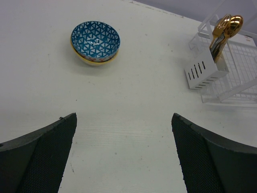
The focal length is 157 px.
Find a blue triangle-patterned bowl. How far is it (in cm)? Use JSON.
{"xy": [95, 40], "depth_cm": 42.9}
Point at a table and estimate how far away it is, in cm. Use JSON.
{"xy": [132, 100], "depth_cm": 43.2}
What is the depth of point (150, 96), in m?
0.457
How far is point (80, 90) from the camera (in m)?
0.391
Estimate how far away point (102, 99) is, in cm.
40.3
